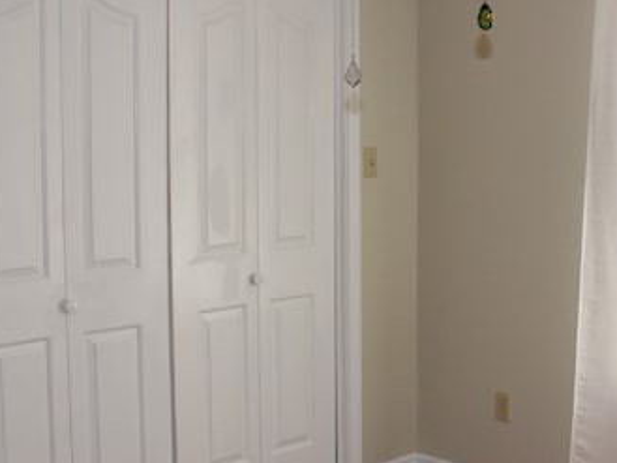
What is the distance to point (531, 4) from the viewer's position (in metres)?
3.76

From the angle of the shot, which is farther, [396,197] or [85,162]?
[396,197]

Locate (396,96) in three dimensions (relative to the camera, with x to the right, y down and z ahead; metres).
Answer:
(0.36, -0.55, 4.17)

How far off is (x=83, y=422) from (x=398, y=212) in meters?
1.54

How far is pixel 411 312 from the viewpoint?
14.2ft

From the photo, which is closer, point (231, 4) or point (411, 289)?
point (231, 4)

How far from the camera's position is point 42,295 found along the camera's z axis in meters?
3.28

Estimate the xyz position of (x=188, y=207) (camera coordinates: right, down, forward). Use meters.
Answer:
(-0.41, -0.08, 3.59)

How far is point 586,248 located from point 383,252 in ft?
3.03

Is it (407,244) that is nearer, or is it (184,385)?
(184,385)

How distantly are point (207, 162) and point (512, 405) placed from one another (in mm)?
1516

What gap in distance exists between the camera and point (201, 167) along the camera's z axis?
11.8ft

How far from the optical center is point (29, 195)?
3.23 meters

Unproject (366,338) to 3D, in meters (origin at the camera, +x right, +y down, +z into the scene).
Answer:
(0.24, 0.43, 4.17)

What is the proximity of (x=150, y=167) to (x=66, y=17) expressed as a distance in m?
0.56

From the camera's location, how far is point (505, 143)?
12.8ft

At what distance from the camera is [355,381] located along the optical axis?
4106mm

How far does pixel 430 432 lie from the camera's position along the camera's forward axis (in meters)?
4.33

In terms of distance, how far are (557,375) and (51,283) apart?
1.85 metres

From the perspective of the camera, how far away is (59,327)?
10.9 ft

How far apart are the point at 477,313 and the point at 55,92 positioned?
1.84m
